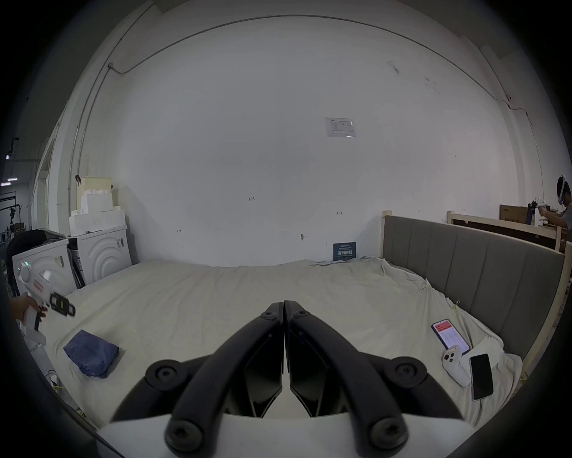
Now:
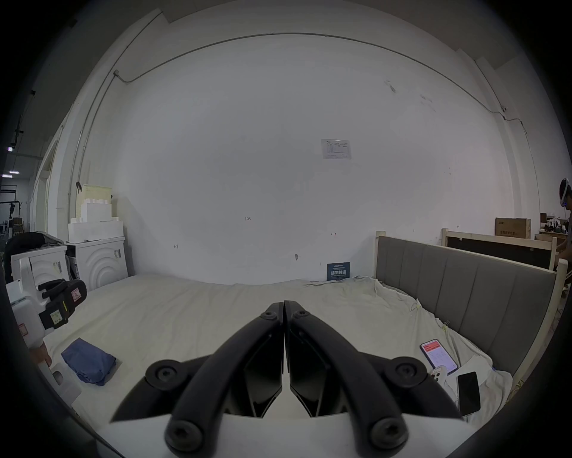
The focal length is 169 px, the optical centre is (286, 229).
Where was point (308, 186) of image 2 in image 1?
[313, 165]
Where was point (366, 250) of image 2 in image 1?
[373, 230]
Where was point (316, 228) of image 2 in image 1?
[321, 207]
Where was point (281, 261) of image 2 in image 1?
[286, 242]
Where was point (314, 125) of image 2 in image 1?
[317, 104]
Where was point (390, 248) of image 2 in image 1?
[397, 227]
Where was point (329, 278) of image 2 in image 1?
[335, 258]
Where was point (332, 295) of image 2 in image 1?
[339, 275]
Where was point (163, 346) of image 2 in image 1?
[167, 331]
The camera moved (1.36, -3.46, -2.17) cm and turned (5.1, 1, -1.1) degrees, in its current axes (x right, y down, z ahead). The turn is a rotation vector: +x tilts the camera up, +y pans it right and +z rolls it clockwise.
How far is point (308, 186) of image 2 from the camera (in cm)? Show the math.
In image 1: (313, 165)
Lens distortion: small
Corrected for the turn = (313, 165) rotated by (-5.1, -1, 1.1) degrees = (310, 182)
Disparity in y = 182 - 186 = -4 px, too small to triangulate
Depth ~ 116.7 cm
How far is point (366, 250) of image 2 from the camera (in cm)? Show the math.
In image 1: (373, 230)
Lens distortion: too large to triangulate
Depth ~ 118.3 cm
